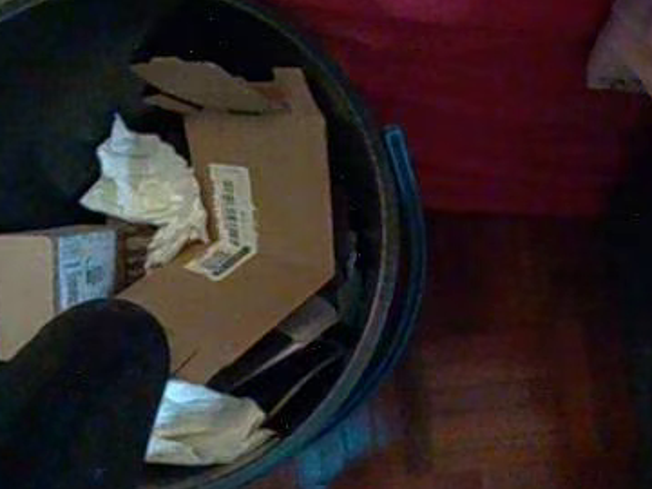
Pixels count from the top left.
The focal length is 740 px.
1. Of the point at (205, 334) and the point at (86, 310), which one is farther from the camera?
point at (205, 334)
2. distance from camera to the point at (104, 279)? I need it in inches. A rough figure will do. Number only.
21
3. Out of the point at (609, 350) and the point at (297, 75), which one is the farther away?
point at (609, 350)
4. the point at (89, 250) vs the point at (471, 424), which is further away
point at (471, 424)
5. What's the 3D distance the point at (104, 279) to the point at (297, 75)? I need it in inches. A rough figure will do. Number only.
9
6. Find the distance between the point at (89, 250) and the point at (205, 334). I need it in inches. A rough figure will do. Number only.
5
